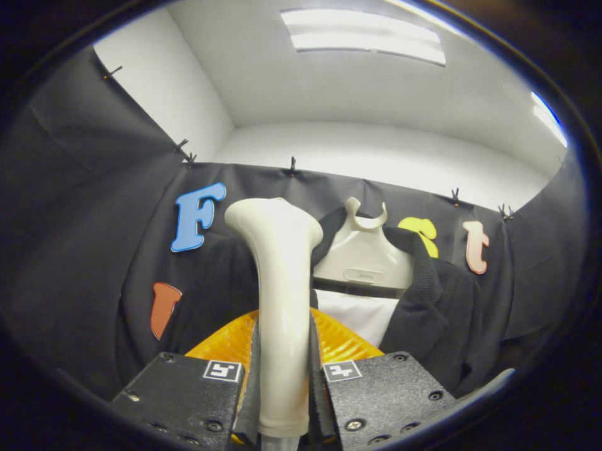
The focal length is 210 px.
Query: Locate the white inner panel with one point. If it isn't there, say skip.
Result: [359, 316]
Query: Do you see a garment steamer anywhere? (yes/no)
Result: yes
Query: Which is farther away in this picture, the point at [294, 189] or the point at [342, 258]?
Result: the point at [294, 189]
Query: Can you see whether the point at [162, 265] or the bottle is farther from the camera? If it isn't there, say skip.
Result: skip
